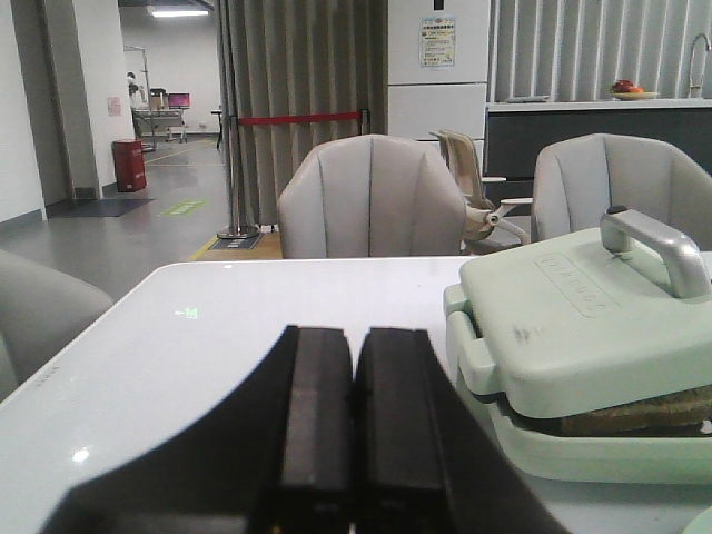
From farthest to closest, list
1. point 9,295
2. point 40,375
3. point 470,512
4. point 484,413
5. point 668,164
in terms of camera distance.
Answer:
point 668,164
point 9,295
point 40,375
point 484,413
point 470,512

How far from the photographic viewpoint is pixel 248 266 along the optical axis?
92.1 centimetres

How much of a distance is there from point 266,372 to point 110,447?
1.430 ft

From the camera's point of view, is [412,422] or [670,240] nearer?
[412,422]

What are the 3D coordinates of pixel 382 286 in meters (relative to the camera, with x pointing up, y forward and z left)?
(-0.062, 0.815, -0.038)

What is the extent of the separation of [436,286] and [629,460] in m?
0.462

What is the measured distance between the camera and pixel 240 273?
89.1 cm

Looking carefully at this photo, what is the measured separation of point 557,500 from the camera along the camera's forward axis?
386 mm

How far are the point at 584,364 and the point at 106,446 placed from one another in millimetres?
381

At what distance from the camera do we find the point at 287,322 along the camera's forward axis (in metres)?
0.702

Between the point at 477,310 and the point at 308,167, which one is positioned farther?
the point at 308,167

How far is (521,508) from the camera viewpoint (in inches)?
2.67

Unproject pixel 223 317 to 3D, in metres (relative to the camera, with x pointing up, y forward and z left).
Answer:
(-0.096, 0.720, 0.175)

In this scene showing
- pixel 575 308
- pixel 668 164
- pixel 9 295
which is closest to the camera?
pixel 575 308

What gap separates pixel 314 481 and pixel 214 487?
0.014m

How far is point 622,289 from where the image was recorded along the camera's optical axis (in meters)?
0.419

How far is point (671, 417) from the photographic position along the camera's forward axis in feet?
1.165

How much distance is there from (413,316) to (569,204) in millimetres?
819

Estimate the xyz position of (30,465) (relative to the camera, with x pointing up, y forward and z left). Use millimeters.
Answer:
(-175, 438, 258)

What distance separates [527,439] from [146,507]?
13.49 inches

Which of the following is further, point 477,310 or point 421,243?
point 421,243

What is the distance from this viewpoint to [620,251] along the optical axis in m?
0.479

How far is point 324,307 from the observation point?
2.437 feet
